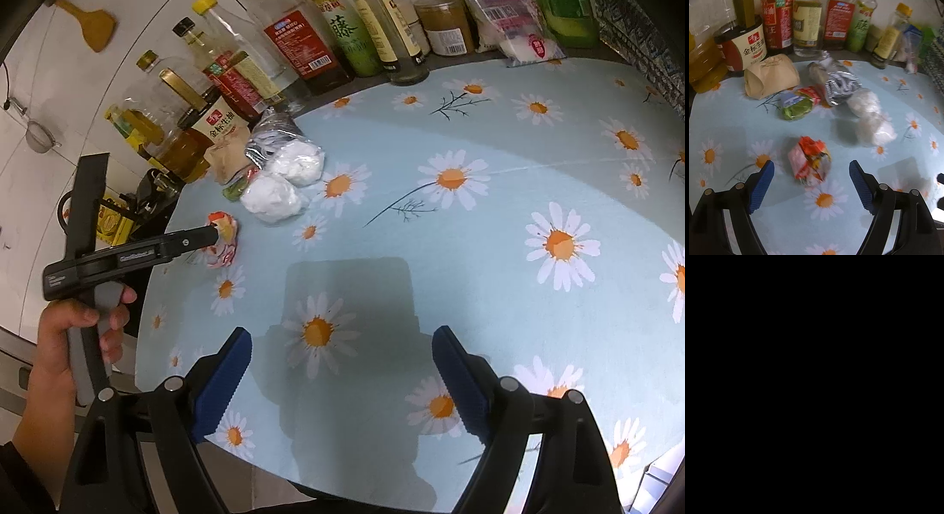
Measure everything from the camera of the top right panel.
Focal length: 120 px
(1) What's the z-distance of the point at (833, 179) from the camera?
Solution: 6.0 inches
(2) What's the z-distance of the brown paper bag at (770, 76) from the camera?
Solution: 6.4 inches
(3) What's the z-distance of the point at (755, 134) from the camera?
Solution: 6.5 inches
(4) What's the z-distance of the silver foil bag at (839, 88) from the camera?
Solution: 6.5 inches
